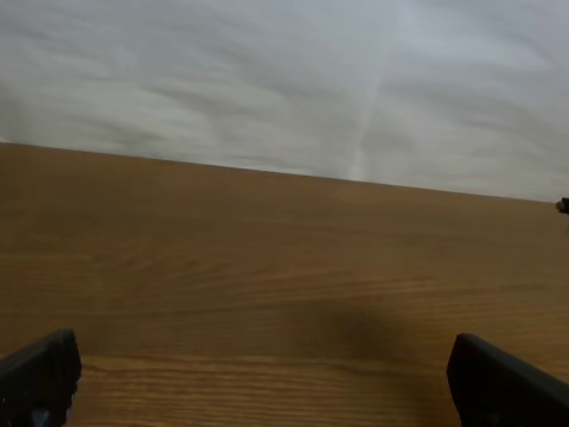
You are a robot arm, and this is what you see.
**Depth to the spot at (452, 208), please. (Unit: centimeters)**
66.8 centimeters.

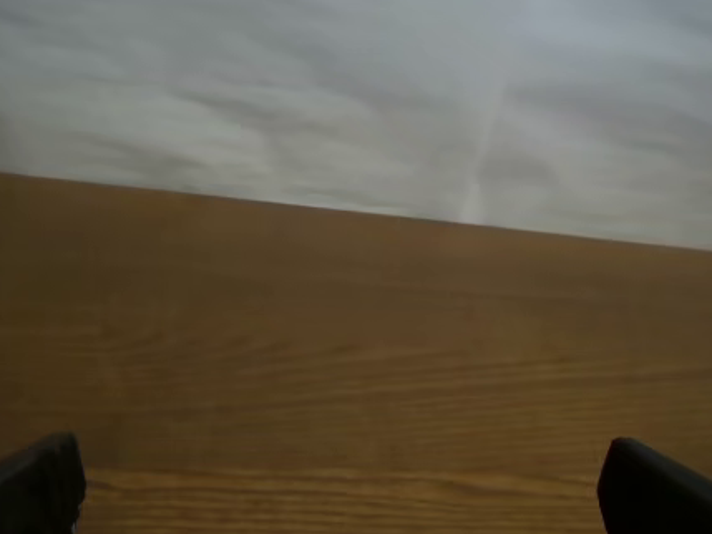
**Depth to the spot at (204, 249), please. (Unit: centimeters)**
50.9 centimeters.

